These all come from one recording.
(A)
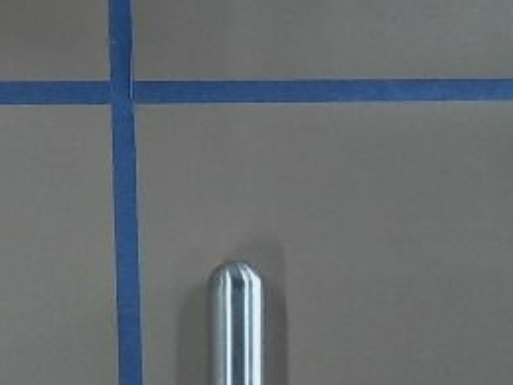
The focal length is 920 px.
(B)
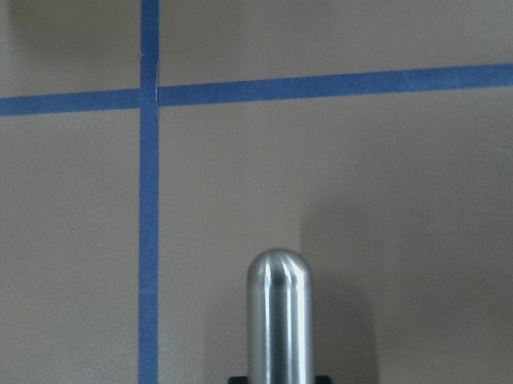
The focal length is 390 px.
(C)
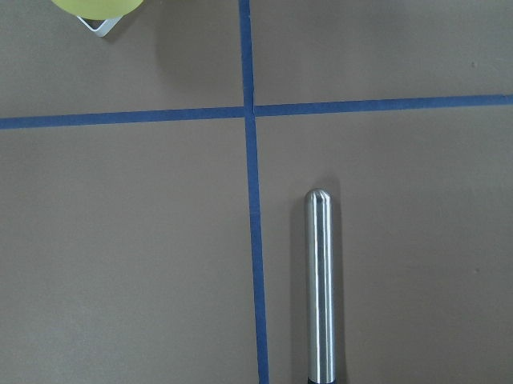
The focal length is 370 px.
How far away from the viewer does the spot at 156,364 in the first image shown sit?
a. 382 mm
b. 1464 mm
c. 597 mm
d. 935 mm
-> a. 382 mm
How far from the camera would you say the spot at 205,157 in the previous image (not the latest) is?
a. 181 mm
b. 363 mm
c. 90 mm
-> a. 181 mm
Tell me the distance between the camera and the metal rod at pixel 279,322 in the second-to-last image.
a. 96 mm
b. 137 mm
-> b. 137 mm
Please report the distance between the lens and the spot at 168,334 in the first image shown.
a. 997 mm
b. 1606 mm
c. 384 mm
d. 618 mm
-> c. 384 mm
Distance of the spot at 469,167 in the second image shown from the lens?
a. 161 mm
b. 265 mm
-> a. 161 mm
